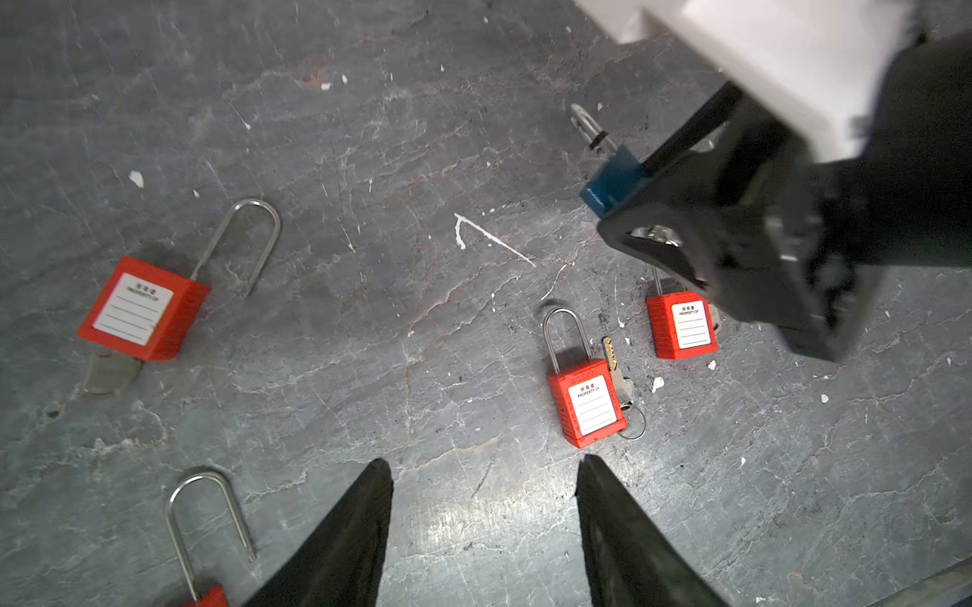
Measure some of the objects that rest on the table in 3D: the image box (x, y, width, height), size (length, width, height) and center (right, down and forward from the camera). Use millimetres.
1. red padlock: [77, 199, 204, 162], [112, 51, 21], [-170, -15, 203] mm

